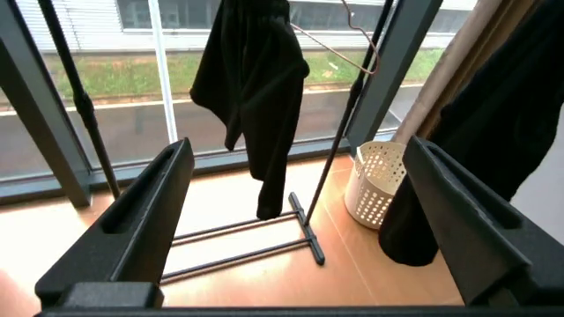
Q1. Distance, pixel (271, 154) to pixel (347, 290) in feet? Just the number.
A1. 2.9

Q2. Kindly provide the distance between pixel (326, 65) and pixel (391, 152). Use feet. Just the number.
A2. 1.9

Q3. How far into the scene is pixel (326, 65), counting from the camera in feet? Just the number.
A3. 4.5

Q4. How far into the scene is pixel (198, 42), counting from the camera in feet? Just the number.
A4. 3.5

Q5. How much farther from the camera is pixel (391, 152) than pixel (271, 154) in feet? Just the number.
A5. 2.8

